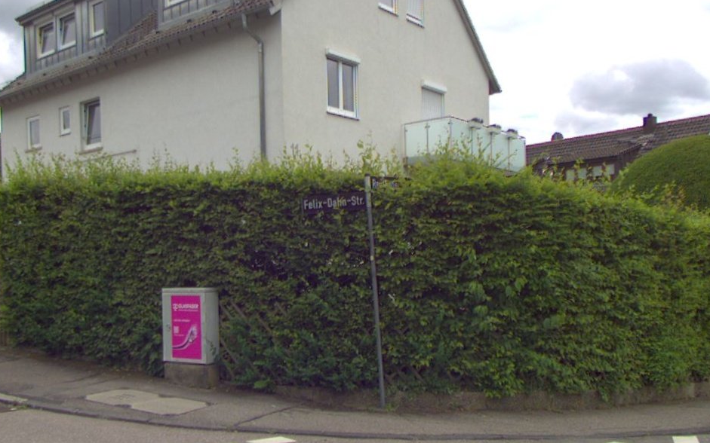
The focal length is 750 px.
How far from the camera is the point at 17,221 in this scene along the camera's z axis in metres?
11.8

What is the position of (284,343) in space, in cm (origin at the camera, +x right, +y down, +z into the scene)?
(-92, 152, 965)

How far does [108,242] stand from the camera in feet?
34.6

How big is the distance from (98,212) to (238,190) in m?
2.45

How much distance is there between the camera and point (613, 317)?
1173cm

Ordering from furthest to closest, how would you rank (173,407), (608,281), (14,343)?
(14,343)
(608,281)
(173,407)

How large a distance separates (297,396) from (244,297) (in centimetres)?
143

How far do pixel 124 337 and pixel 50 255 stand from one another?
198 centimetres

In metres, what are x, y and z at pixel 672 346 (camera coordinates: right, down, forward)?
(4.71, 1.84, 11.99)

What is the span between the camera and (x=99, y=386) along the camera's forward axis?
31.0 feet

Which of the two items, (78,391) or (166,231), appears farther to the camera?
(166,231)

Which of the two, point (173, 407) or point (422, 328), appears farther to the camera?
point (422, 328)

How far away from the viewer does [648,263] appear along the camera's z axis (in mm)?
11424

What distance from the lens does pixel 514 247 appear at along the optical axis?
9.80m

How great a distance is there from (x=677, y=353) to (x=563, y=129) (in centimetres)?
3985

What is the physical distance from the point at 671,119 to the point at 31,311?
40.6 m

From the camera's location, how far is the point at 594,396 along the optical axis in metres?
10.8

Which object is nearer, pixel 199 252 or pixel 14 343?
pixel 199 252

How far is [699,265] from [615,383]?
3.31 m

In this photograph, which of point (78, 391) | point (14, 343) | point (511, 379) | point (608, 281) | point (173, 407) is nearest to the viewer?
point (173, 407)

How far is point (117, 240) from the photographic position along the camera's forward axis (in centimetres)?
1057

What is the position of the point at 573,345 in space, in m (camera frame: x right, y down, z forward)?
(2.85, 1.61, 10.40)

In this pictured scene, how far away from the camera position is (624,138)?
45894 millimetres
